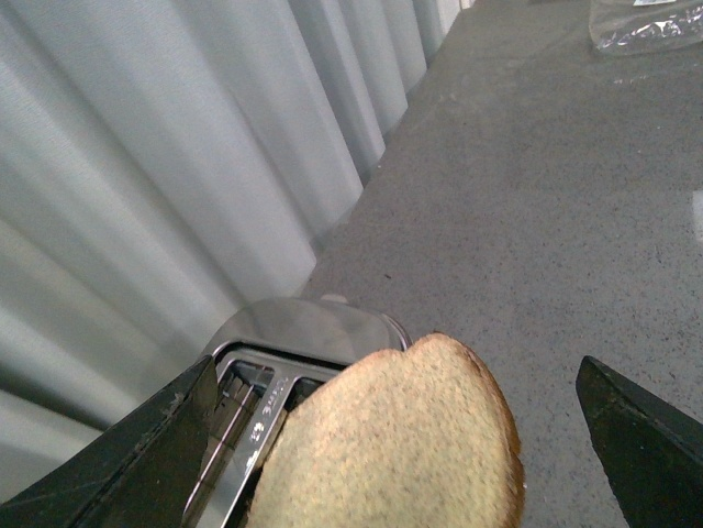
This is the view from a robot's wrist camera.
**Question:** In terms of distance from the camera, does the bread at <390, 444> exceed the toaster at <291, 370>?
Options: No | Yes
**Answer:** No

**Question:** Range to point <479, 392>?
Options: 9.4 cm | 16.3 cm
**Answer:** 16.3 cm

**Question:** How far into the scene is point <43, 389>, counting from the camera?
Options: 22.4 cm | 15.5 cm | 32.5 cm | 47.2 cm
**Answer:** 32.5 cm

**Question:** Check whether point <220, 427> lies at a greater depth than point <51, 375>.
Options: Yes | No
**Answer:** No

**Question:** Check: point <298, 156> nearer than 70 cm to camera?
Options: No | Yes
**Answer:** Yes

